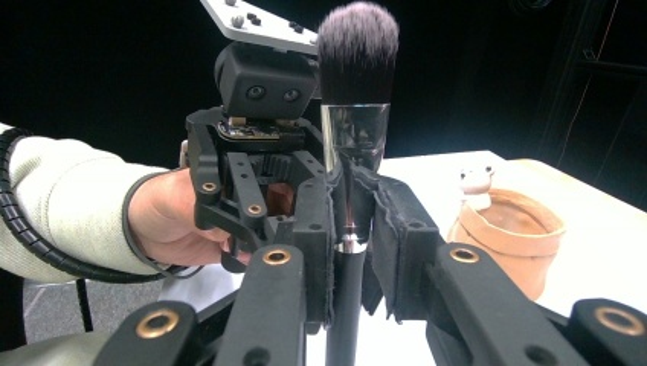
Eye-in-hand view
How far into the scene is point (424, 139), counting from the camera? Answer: Close to 1.245 metres.
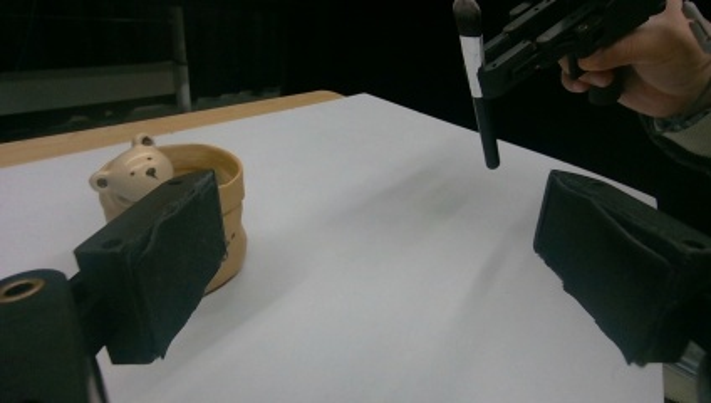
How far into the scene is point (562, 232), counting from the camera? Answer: Close to 0.084 metres.
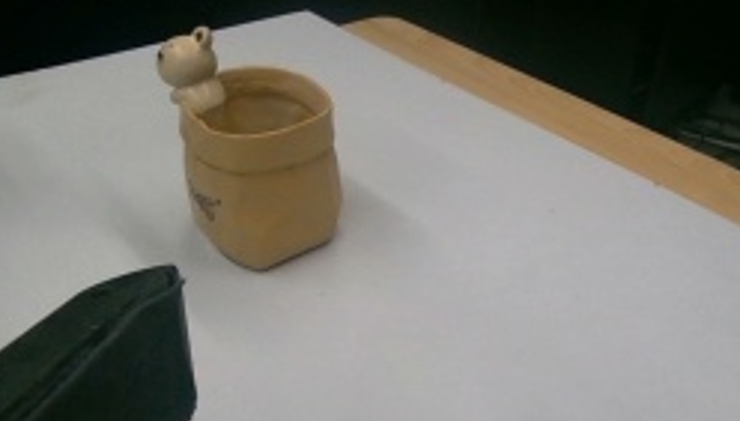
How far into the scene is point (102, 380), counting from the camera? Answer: Close to 0.064 metres.
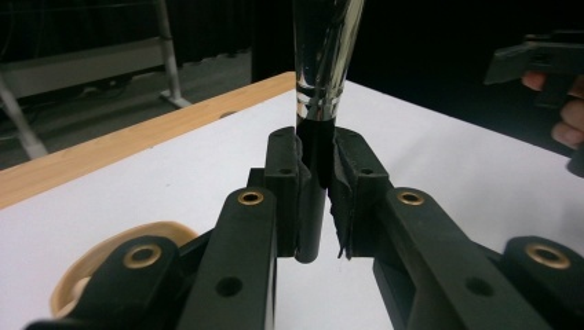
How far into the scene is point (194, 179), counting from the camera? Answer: Close to 0.340 metres.
